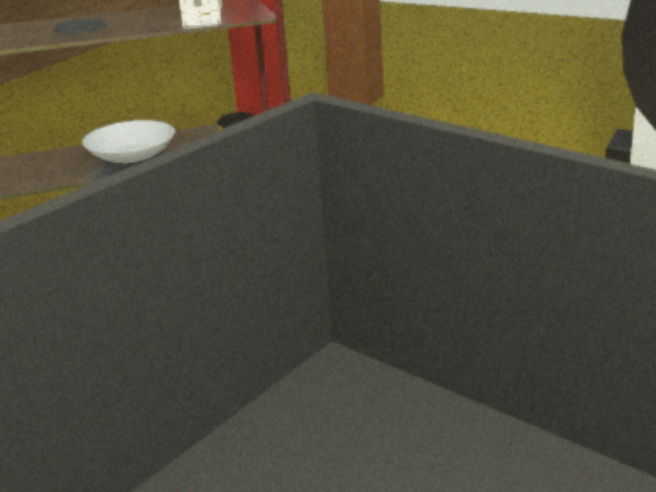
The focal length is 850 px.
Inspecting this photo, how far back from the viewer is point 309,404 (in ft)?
1.689

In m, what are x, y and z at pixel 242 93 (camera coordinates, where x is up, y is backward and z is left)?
(0.452, -2.547, 0.252)

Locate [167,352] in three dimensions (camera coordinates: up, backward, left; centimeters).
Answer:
(-5.5, -45.7, 8.2)

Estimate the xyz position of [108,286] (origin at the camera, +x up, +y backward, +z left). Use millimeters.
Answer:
(-18, -415, 102)

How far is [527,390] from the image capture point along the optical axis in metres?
0.473

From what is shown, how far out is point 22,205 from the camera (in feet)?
9.183

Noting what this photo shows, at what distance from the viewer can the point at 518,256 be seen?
43.8 cm

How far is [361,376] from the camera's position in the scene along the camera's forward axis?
21.03 inches

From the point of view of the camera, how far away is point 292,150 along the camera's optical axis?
1.599 ft

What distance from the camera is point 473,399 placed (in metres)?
0.504

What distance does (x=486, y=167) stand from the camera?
0.428 meters

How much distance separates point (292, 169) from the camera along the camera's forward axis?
0.492 meters
